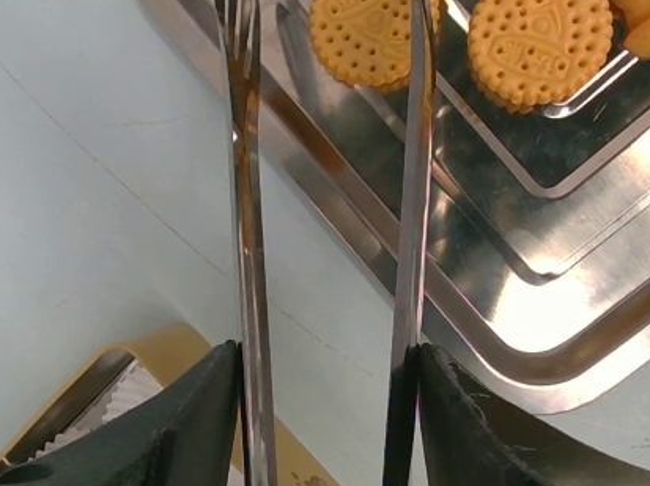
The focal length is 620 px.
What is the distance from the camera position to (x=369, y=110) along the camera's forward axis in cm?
24.3

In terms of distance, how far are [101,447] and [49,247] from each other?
213mm

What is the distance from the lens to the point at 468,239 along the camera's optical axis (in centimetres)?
23.5

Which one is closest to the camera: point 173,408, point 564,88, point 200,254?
point 173,408

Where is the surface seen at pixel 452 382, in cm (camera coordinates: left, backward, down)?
(-2.4, -11.2, 2.6)

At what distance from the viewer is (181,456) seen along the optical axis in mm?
93

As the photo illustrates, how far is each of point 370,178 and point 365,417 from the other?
0.096 m

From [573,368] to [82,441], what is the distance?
0.610 ft

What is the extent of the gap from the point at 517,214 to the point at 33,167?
0.207 m

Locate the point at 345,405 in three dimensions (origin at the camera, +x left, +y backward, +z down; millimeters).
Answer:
(-8, -247, 66)

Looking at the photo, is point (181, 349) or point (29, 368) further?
point (29, 368)

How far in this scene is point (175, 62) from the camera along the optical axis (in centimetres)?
26.0

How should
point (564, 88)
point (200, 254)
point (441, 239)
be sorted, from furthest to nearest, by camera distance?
point (200, 254) → point (441, 239) → point (564, 88)

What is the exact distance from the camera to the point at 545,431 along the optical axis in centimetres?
8.9

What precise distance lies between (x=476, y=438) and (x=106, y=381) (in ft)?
0.613

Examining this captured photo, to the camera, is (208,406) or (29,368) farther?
(29,368)

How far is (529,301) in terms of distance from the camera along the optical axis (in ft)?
0.759

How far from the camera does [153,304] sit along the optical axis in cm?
26.5

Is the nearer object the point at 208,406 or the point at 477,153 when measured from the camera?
the point at 208,406

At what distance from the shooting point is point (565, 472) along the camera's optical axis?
7.1cm

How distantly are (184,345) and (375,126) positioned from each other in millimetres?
114

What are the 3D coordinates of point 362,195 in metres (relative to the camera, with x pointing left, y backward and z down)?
(-0.015, -0.242, -0.018)

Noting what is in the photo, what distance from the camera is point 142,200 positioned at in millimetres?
265
